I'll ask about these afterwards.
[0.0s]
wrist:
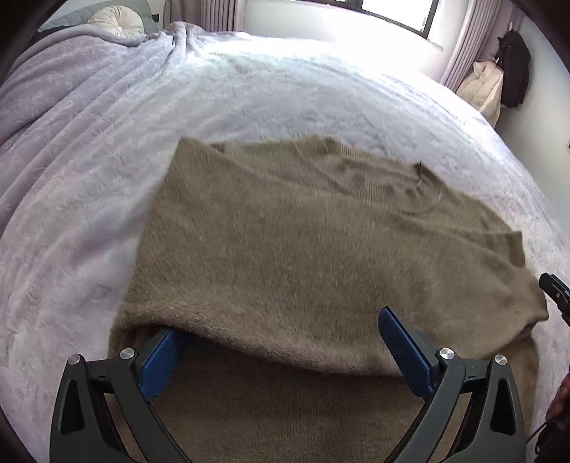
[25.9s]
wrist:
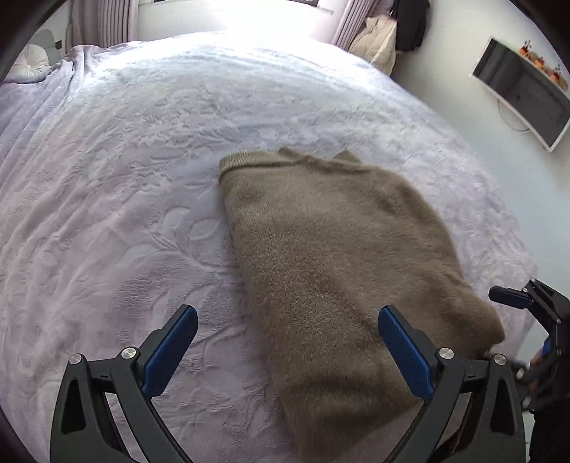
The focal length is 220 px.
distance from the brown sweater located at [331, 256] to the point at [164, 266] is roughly 13.2 cm
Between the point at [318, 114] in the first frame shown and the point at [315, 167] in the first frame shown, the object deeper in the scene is the point at [318, 114] in the first frame shown.
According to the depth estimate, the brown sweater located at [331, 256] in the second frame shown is 15.1 cm from the camera.
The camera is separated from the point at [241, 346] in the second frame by 14.1 cm.
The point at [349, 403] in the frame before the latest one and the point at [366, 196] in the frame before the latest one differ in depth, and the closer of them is the point at [349, 403] in the frame before the latest one.
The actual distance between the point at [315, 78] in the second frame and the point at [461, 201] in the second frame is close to 46.3 cm.
